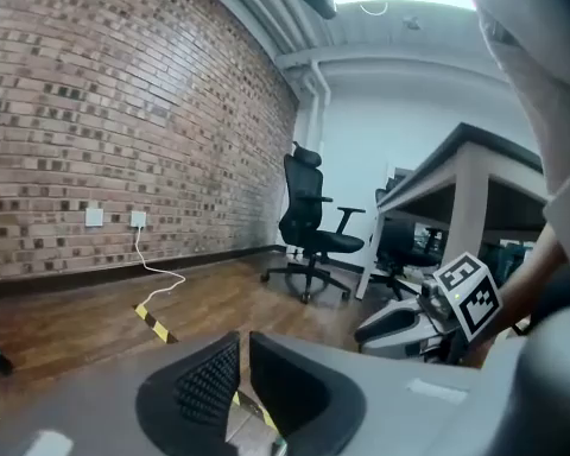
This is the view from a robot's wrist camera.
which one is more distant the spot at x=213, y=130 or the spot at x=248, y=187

spot at x=248, y=187

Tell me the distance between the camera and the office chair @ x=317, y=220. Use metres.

1.60

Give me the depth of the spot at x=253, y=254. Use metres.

2.13

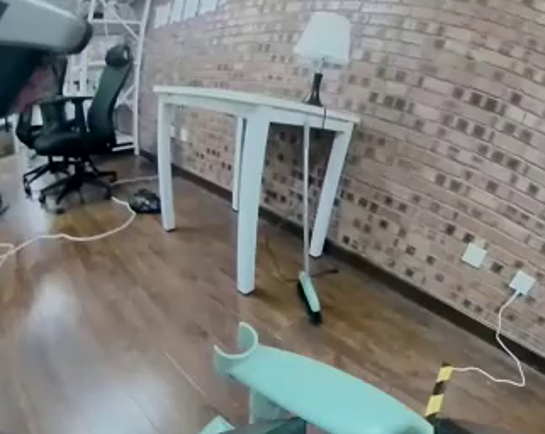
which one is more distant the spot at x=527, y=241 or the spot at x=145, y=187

spot at x=145, y=187

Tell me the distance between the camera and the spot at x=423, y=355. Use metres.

0.80

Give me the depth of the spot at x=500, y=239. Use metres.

0.79

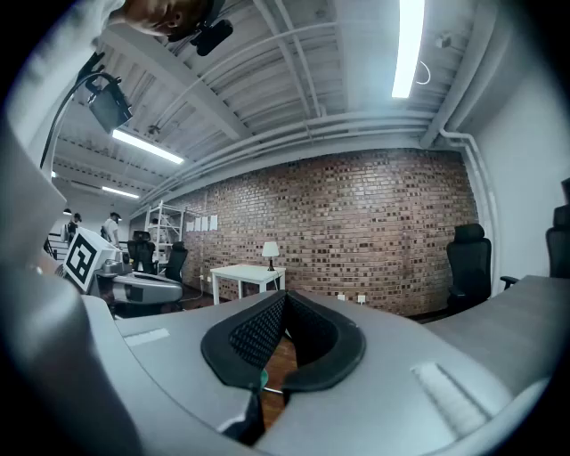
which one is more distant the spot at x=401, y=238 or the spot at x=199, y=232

spot at x=199, y=232

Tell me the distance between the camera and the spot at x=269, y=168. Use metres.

2.14

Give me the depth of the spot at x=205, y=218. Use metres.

2.54

